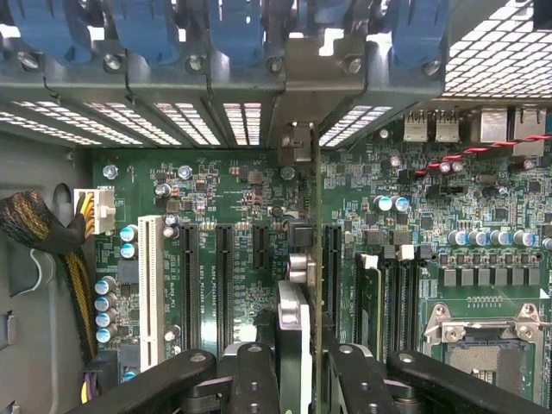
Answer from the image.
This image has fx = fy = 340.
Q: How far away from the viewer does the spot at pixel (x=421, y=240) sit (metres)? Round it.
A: 0.21
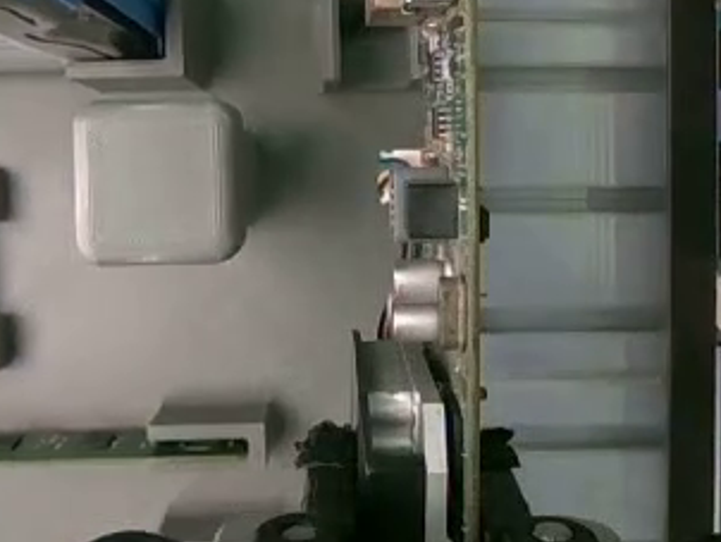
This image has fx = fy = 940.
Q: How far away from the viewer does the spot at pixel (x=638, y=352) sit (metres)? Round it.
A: 0.32
